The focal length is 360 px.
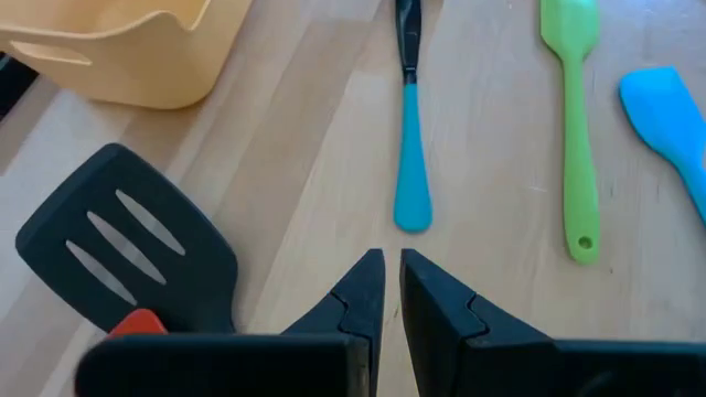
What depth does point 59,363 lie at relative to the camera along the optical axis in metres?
0.19

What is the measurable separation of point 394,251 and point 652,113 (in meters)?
0.18

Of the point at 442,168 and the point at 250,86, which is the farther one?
the point at 250,86

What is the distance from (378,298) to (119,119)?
10.36 inches

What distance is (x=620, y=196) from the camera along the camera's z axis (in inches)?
7.99

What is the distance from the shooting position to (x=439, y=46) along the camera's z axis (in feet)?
0.84

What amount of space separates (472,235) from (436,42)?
146 mm

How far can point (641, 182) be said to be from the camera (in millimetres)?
205

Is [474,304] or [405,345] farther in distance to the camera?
[405,345]

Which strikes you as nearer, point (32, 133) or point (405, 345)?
point (405, 345)

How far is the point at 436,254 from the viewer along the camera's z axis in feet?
0.65

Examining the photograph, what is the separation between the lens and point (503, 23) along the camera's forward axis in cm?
25.9

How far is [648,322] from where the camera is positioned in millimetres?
177

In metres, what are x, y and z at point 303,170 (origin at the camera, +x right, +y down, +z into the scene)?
(-0.033, -0.020, 0.226)

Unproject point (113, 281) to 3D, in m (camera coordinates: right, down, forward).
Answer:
(-0.144, 0.047, 0.209)

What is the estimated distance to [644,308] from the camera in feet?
0.59

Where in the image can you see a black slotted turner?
[121, 243]

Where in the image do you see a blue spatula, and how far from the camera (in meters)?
(662, 110), 0.217 meters

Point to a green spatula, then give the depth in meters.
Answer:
(574, 131), 0.218 meters

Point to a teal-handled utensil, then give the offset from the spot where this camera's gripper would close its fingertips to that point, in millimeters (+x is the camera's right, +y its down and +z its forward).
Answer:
[410,154], offset (24, -48, 112)
